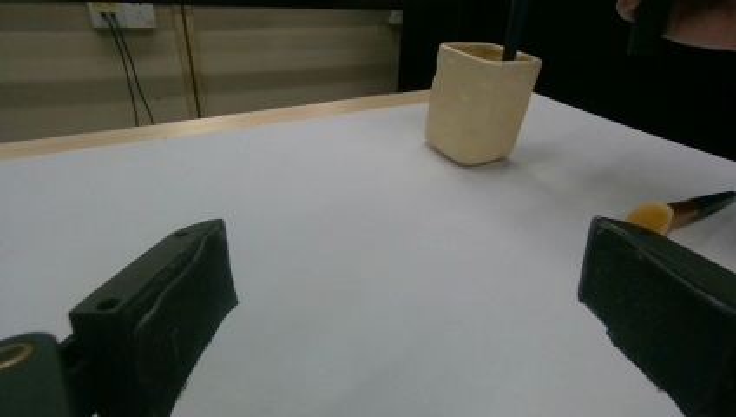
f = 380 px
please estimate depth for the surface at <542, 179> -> 15.5in.
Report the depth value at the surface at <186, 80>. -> 53.4in.
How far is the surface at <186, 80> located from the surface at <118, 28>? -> 9.8in.
